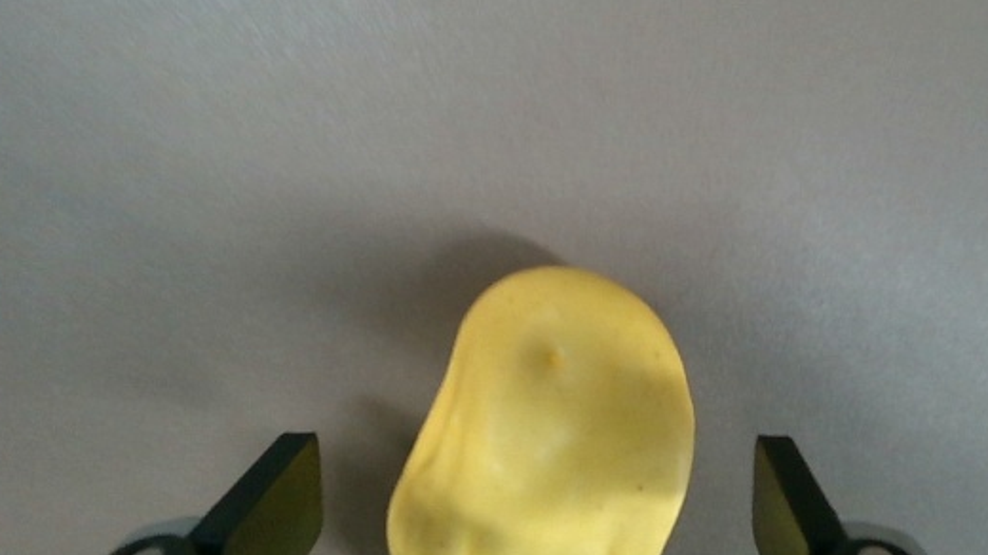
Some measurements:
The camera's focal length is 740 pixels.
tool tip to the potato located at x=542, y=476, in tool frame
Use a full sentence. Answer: The TCP reaches the potato located at x=542, y=476 after a tool-frame translation of 0.2 centimeters right, 1.2 centimeters up and 2.2 centimeters back.
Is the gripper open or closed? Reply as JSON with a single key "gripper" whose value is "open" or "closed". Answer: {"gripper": "open"}
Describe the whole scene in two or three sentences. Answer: A smooth, yellow, lumpy object that looks like a potato or a toy one lies on a plain grey surface. Two dark gripper fingers show at the bottom of the photo, one on each side of it. The object casts a soft shadow up and to the left, and its lower end is cut off by the edge of the photo.
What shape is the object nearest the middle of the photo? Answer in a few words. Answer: A rounded, lumpy oval
